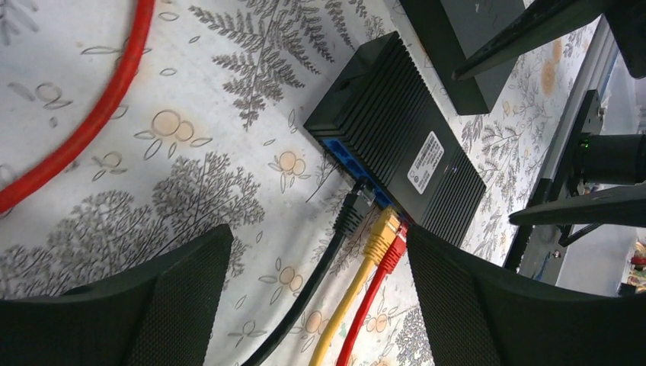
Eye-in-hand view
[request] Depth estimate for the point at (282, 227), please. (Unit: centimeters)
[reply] approximately 17 centimeters
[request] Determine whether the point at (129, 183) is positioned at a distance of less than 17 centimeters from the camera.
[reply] yes
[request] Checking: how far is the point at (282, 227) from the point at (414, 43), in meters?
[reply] approximately 0.15 meters
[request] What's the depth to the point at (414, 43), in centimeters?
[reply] approximately 22 centimeters
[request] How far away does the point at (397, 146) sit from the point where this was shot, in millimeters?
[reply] approximately 181 millimeters
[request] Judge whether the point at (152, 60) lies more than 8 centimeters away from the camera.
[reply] yes
